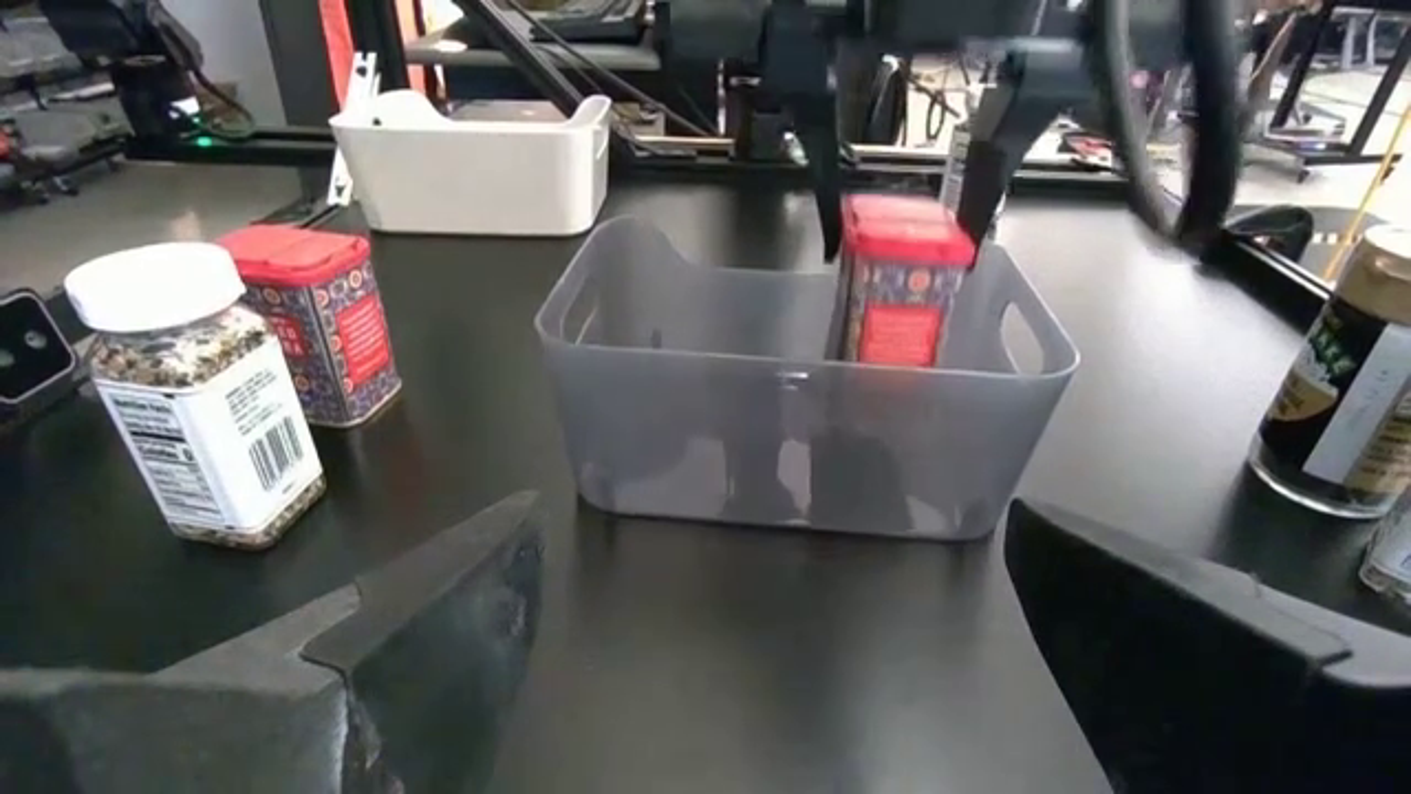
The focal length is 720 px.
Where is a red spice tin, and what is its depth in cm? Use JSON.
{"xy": [902, 281], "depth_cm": 28.2}
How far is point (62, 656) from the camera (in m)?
0.24
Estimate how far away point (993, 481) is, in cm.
28.3
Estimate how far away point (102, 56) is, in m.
0.72
